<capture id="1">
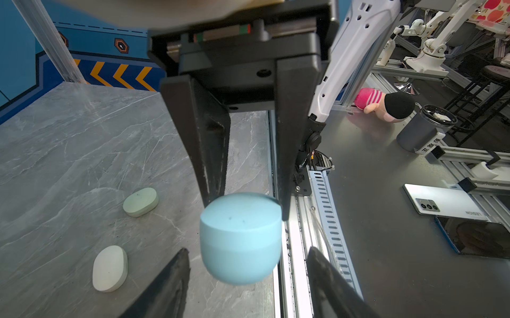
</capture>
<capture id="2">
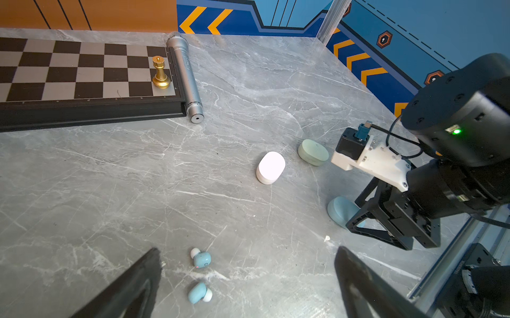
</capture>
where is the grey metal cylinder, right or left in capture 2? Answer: Left.
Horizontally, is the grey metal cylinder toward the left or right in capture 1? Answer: Right.
